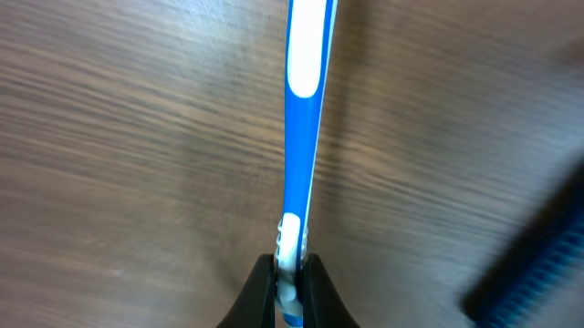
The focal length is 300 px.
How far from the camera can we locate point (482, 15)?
8.5cm

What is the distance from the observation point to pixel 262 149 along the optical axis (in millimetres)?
108

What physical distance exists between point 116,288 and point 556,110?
193 mm

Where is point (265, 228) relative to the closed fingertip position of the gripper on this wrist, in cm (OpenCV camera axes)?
(-1.0, -0.8, 2.6)

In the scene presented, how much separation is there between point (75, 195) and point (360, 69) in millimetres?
124

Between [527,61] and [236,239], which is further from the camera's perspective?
[236,239]

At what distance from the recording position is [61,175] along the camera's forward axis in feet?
0.39

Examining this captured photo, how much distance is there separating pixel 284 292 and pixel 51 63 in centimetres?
11.0

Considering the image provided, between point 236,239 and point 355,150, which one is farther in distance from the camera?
point 236,239

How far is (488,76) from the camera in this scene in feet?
0.30

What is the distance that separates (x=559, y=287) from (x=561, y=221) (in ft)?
0.11

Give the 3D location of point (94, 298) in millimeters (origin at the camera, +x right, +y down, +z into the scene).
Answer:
(-100, 67, 147)

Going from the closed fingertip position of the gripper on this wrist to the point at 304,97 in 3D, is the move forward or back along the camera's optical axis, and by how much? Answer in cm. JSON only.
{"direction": "back", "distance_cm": 3.0}

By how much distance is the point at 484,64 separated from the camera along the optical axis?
0.295ft

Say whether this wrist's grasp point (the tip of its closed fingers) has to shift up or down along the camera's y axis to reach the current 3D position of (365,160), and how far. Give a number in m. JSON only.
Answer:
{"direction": "up", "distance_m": 0.035}

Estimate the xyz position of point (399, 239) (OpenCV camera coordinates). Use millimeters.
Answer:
(42, 30, 118)

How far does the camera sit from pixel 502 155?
100mm

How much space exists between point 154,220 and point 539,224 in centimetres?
15.1

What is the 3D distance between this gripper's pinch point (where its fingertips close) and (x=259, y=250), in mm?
33

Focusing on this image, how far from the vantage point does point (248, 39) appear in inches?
3.68

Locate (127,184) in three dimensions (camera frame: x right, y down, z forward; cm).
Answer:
(-6.7, 0.8, 11.9)

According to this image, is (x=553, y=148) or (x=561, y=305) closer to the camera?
(x=553, y=148)

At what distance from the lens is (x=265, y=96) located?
100 millimetres

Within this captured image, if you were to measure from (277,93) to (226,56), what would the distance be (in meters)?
0.02

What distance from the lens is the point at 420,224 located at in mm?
114
